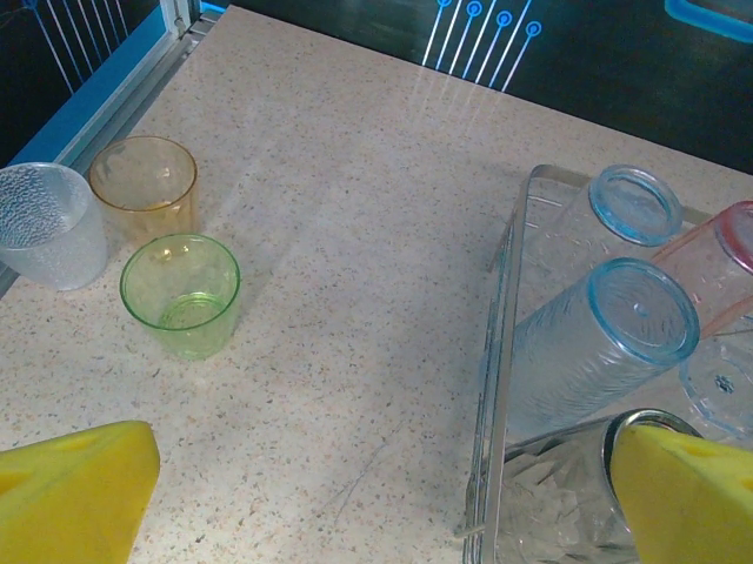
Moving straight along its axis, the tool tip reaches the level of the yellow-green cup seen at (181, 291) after 248 millimetres.
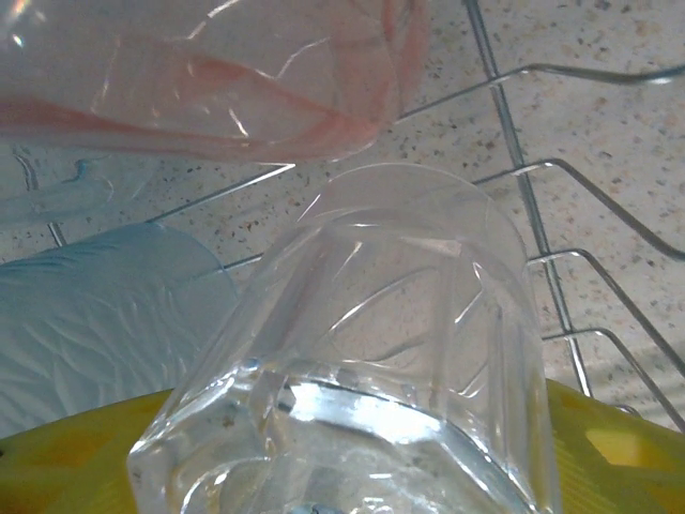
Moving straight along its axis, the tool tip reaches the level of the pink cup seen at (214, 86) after 87 millimetres.
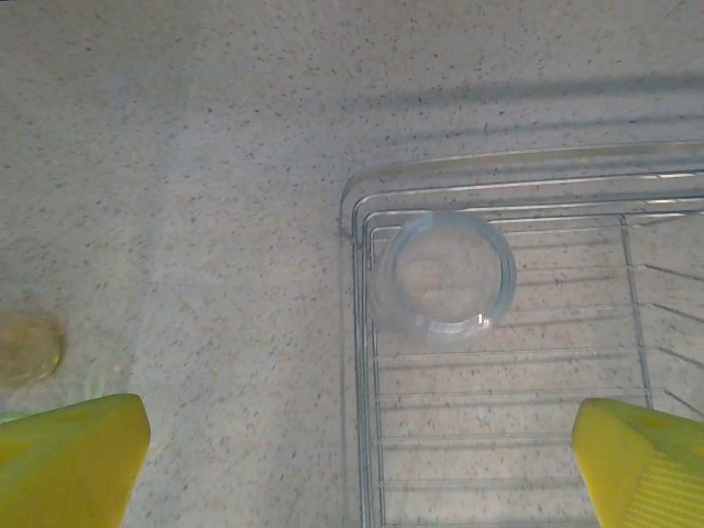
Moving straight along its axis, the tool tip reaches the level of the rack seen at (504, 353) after 204 millimetres.
